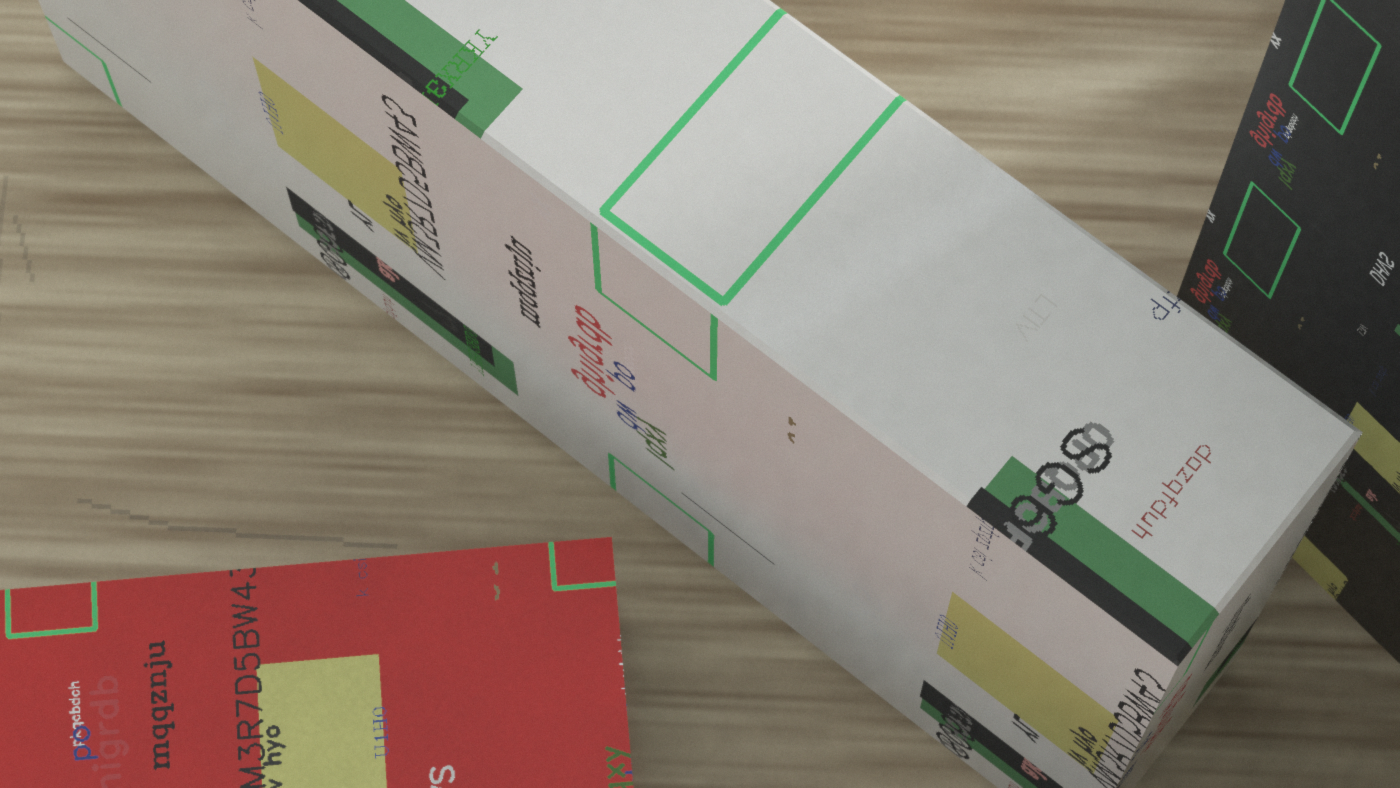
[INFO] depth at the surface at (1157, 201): 19.8 inches
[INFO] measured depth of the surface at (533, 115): 15.7 inches
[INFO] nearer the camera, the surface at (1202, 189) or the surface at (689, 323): the surface at (689, 323)
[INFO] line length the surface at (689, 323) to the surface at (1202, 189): 5.2 inches
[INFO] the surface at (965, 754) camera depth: 18.5 inches
